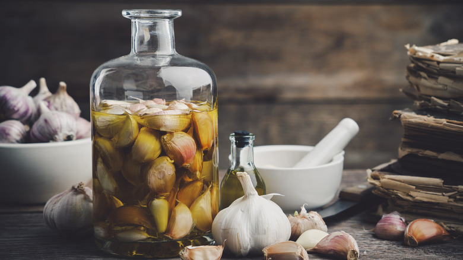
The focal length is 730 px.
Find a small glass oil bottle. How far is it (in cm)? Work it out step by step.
Pixel: (240, 165)
Opposite edges: (228, 206), (246, 131)
Apparent size = √((246 - 228)² + (206 - 131)²) = 77 px
Physical size ≈ 6.7 cm
Distance = focal length × physical size / apparent size = 730 × 6.7 / 77 = 63.5 cm
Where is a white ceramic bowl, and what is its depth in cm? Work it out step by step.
Pixel: (298, 178)
Opposite edges: (254, 161), (337, 190)
Apparent size = √((337 - 254)² + (190 - 161)²) = 88 px
Physical size ≈ 8.0 cm
Distance = focal length × physical size / apparent size = 730 × 8.0 / 88 = 66.4 cm
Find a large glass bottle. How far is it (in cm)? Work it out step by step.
Pixel: (154, 145)
Opposite edges: (152, 255), (154, 9)
Apparent size = √((154 - 152)² + (255 - 9)²) = 246 px
Physical size ≈ 19.7 cm
Distance = focal length × physical size / apparent size = 730 × 19.7 / 246 = 58.5 cm
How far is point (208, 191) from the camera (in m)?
0.606
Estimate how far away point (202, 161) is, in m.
0.602
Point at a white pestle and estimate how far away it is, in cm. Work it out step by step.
Pixel: (330, 144)
Opposite edges: (293, 167), (356, 123)
Apparent size = √((356 - 293)² + (167 - 123)²) = 77 px
Physical size ≈ 7.5 cm
Distance = focal length × physical size / apparent size = 730 × 7.5 / 77 = 71.1 cm
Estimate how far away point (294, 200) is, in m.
0.667
